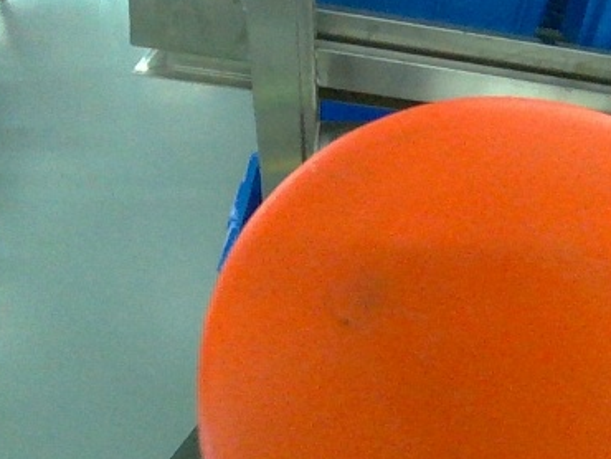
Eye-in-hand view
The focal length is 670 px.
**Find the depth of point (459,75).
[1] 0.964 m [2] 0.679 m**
2

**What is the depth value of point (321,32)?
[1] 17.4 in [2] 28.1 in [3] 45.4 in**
2

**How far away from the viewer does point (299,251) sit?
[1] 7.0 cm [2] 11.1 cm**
1

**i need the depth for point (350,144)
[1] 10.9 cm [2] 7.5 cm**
2

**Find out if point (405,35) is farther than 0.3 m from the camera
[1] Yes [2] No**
1

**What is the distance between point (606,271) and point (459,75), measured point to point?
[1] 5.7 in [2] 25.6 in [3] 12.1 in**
2

